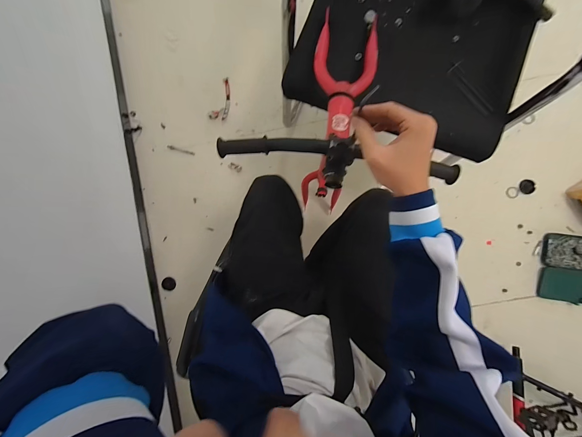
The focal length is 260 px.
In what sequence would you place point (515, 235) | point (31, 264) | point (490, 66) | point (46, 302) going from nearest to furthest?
point (31, 264)
point (46, 302)
point (490, 66)
point (515, 235)

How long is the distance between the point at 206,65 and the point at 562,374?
179.5 cm

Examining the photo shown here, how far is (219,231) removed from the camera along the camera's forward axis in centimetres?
102.7

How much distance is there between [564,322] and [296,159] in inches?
46.84

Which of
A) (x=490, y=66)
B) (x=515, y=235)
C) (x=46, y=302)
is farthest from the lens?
(x=515, y=235)

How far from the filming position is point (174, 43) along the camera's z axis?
3.391ft

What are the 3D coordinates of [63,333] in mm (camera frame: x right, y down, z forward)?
(-210, 106, 242)

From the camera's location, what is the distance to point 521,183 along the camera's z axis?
0.981 metres

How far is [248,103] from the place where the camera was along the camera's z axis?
1035 mm

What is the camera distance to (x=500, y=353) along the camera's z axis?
0.293m

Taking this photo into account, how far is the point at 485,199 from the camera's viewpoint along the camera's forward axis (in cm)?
100.1

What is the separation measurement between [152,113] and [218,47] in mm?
366

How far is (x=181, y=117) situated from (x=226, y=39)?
0.338 meters

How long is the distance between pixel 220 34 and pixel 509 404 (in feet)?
5.405

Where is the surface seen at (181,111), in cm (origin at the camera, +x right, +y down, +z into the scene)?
(-43.0, -42.1, 103.4)

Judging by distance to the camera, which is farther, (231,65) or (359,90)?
(231,65)

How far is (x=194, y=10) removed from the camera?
1.006 m

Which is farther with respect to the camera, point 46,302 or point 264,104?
point 264,104

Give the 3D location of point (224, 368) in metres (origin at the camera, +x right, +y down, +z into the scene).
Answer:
(-0.113, 0.254, 0.446)

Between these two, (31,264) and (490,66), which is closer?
(31,264)

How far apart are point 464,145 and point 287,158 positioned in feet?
2.098

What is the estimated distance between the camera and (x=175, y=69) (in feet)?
3.377

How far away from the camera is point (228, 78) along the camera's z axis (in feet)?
3.365
